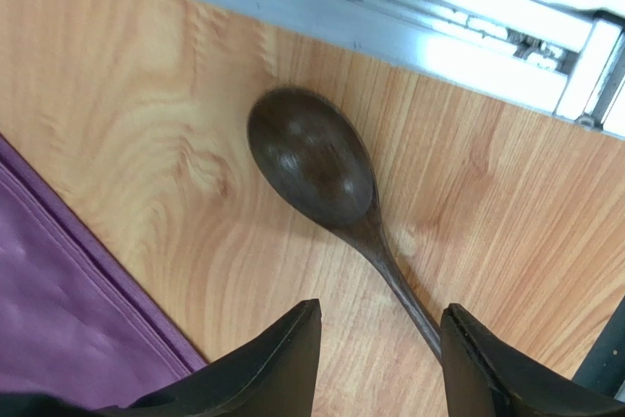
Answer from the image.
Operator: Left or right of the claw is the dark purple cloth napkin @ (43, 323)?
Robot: Left.
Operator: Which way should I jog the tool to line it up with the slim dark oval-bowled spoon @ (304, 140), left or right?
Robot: Left.
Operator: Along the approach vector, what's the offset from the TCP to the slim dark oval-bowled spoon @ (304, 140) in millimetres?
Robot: 37 mm.
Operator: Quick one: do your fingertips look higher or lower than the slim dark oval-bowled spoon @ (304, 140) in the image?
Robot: Lower.
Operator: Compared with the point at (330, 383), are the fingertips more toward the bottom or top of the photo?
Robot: Top.
